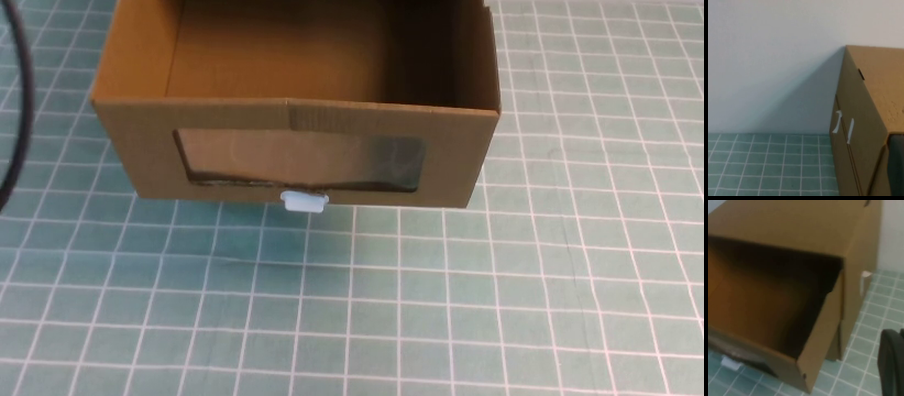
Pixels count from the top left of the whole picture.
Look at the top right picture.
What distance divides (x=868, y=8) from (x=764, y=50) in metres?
0.250

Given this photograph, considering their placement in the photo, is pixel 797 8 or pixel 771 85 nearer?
pixel 797 8

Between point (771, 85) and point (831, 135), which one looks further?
point (831, 135)

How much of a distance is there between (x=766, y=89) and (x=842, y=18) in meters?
0.261

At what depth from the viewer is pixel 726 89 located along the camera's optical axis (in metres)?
0.645

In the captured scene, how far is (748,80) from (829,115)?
0.241 m

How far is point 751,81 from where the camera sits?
633 millimetres

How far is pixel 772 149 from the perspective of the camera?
688 millimetres

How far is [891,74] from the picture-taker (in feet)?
1.515

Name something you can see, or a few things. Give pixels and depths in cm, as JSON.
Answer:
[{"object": "pale wall", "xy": [760, 61], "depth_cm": 60.1}]

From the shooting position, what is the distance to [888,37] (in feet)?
1.854

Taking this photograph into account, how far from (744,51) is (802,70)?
142 millimetres

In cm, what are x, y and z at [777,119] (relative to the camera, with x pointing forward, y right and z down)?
(70.9, -8.2, 6.3)

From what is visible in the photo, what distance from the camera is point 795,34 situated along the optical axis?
1.842 feet

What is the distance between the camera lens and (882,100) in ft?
1.225

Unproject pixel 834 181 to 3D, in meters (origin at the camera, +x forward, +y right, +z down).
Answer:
(0.602, 0.069, 0.205)

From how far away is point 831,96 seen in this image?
66.2 cm

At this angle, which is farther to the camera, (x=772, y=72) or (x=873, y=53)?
(x=772, y=72)
